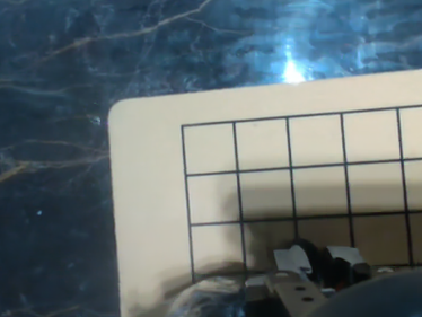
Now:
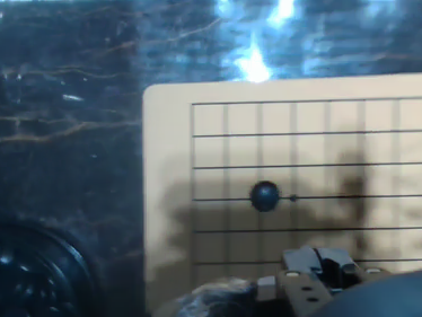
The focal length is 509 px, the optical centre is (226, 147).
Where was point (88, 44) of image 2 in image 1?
[26, 46]
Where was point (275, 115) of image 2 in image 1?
[313, 136]
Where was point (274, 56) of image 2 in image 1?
[306, 45]
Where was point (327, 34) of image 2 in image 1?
[388, 4]
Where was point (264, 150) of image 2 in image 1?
[297, 192]
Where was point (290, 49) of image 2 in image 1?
[331, 31]
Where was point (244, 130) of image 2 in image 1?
[264, 162]
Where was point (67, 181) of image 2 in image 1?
[3, 251]
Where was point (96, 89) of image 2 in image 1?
[40, 112]
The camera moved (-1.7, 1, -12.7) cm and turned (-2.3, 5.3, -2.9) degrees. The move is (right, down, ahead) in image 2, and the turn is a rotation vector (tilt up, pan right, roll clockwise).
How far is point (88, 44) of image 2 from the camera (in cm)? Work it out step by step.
Match in image 1: (26, 46)
Lens distortion: small
Corrected for the turn = (26, 46) rotated by (2.3, -5.3, 2.9) degrees = (-26, 8)
Disparity in x = -26 - 88 = -114 px
Pixels from centre = -26 - 226 = -252 px
Depth = (focal length · move right - pixels from centre · move ahead) / disparity = (509 · (-1.7) - (-252) · (-12.7)) / (-114) = (-865.3 - 3200.4) / (-114) = -4065.7 / (-114) = 35.7 cm
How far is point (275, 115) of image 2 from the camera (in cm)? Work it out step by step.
Match in image 1: (313, 136)
Lens distortion: small
Corrected for the turn = (313, 136) rotated by (2.3, -5.3, 2.9) degrees = (266, 119)
Disparity in x = 266 - 275 = -9 px, too small to triangulate
Estimated depth ≈ 35.7 cm
